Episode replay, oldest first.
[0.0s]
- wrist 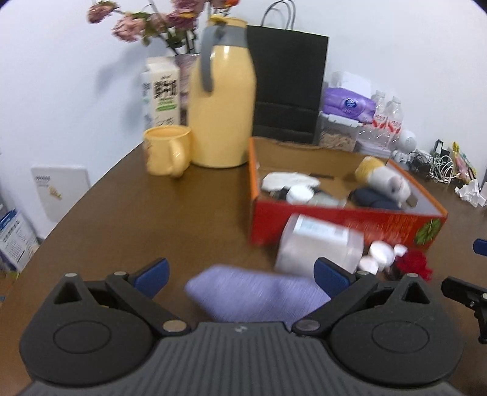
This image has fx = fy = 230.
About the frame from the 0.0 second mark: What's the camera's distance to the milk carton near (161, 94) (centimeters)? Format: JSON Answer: {"answer_cm": 45}
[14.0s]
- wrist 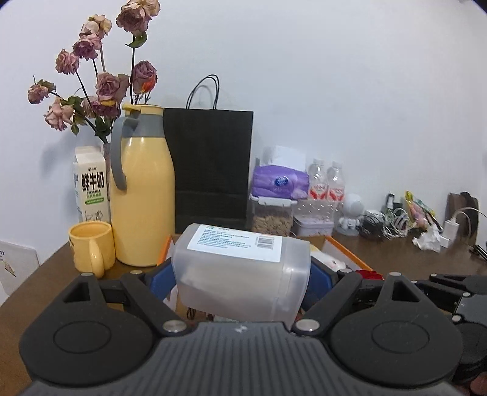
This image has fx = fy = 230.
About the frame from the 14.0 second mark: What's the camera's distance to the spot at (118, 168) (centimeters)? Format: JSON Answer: {"answer_cm": 34}
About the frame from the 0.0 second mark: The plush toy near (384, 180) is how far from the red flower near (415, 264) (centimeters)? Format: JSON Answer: {"answer_cm": 17}
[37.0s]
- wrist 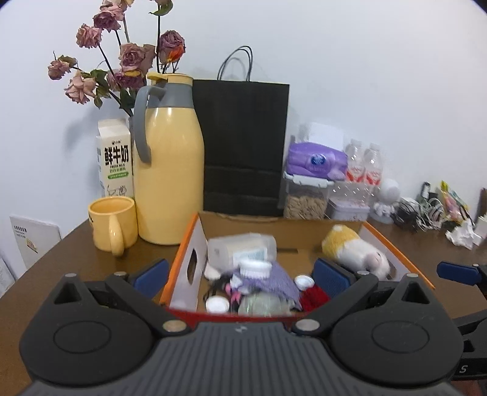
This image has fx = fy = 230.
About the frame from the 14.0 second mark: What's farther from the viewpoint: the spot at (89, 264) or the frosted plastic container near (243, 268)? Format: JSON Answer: {"answer": "spot at (89, 264)"}
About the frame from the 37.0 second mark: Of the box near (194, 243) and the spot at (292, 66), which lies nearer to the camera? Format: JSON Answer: {"answer": "box near (194, 243)"}
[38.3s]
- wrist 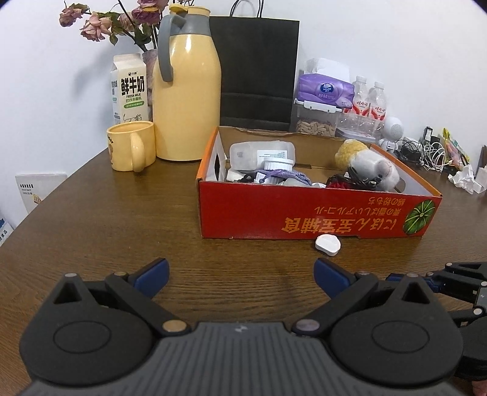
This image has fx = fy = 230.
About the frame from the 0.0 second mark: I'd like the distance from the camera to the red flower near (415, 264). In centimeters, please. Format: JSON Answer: {"answer_cm": 22}
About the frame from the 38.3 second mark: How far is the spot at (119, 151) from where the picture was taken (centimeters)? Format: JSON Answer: {"answer_cm": 36}
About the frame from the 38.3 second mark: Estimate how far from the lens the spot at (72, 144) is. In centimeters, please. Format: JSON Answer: {"answer_cm": 65}
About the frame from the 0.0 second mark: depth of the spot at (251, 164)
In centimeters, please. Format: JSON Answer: {"answer_cm": 32}
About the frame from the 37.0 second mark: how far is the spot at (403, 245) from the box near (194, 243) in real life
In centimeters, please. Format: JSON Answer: {"answer_cm": 50}
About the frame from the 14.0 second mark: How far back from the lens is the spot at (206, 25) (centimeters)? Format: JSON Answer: {"answer_cm": 52}
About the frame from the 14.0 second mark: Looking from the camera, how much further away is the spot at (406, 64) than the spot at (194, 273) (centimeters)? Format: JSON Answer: {"answer_cm": 47}
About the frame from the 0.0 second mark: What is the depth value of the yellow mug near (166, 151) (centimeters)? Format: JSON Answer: {"answer_cm": 39}
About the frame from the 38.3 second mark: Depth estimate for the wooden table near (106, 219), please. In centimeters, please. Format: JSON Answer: {"answer_cm": 26}
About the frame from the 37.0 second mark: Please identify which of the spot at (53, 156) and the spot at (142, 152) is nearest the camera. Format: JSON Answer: {"answer": "spot at (142, 152)"}
